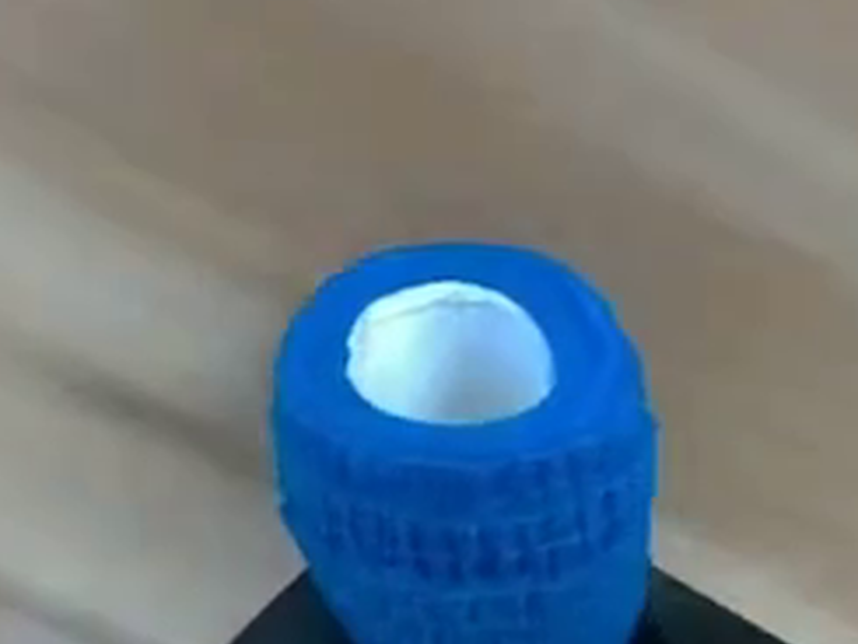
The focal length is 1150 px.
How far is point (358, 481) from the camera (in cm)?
8.0
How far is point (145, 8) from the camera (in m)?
0.103
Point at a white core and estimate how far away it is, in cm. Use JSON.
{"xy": [446, 351], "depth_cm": 8.8}
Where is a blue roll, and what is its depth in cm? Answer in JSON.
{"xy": [457, 502], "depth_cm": 7.8}
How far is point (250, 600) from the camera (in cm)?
14.2
